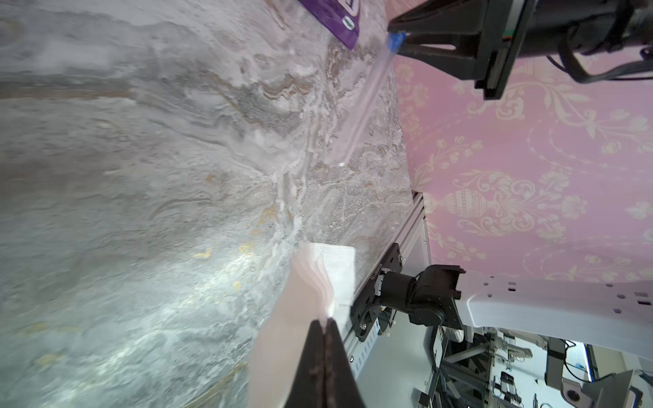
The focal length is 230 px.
(1) Kindly provide the distance between the surface at (371, 58) and the surface at (94, 256).
[A] 84.5cm
[B] 45.9cm
[C] 155.6cm
[D] 24.9cm
Solution: B
(2) Tell me the distance from the viewpoint to the surface at (279, 154).
[A] 26.6cm
[B] 53.6cm
Solution: A
(3) Guess how far the surface at (94, 256) is from the lens.
[A] 7.0cm
[B] 1.5cm
[C] 15.1cm
[D] 3.2cm
Solution: C
